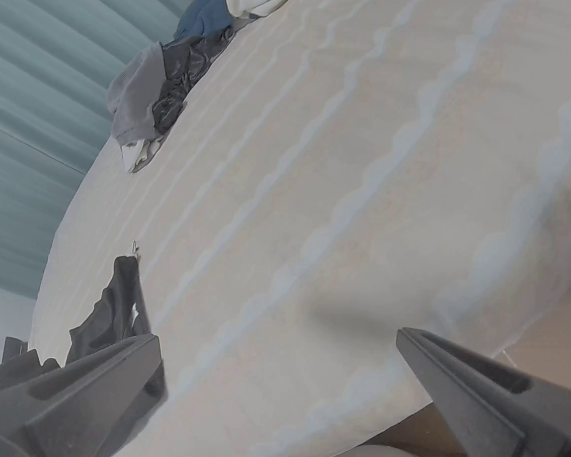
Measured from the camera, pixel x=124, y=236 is 38 cm away.
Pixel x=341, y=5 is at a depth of 24 cm.
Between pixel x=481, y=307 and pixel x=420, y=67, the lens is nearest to pixel x=481, y=307.
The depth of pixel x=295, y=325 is 15 cm.
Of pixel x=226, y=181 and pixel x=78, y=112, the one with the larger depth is pixel x=78, y=112.
